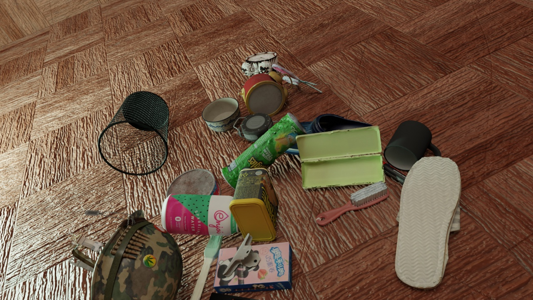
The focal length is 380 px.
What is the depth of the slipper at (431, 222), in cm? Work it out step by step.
Edge pixels: (438, 156), (414, 287)
Actual size across the line of sight ~ 25.5 cm
Apparent size = sqrt((438 - 414)**2 + (287 - 156)**2) = 133 px
Depth = focal length * actual size / apparent size = 380 * 25.5 / 133 = 72.9 cm
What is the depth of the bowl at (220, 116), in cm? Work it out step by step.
Edge pixels: (201, 114), (239, 114)
Actual size across the line of sight ~ 11.5 cm
Apparent size = 239 - 201 = 38 px
Depth = focal length * actual size / apparent size = 380 * 11.5 / 38 = 115.0 cm
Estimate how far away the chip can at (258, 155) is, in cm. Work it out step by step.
Edge pixels: (227, 182), (299, 122)
Actual size across the line of sight ~ 22.6 cm
Apparent size = sqrt((299 - 227)**2 + (182 - 122)**2) = 94 px
Depth = focal length * actual size / apparent size = 380 * 22.6 / 94 = 91.4 cm
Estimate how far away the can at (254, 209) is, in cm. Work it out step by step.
Edge pixels: (260, 167), (254, 241)
Actual size across the line of sight ~ 15.9 cm
Apparent size = sqrt((260 - 254)**2 + (241 - 167)**2) = 74 px
Depth = focal length * actual size / apparent size = 380 * 15.9 / 74 = 81.6 cm
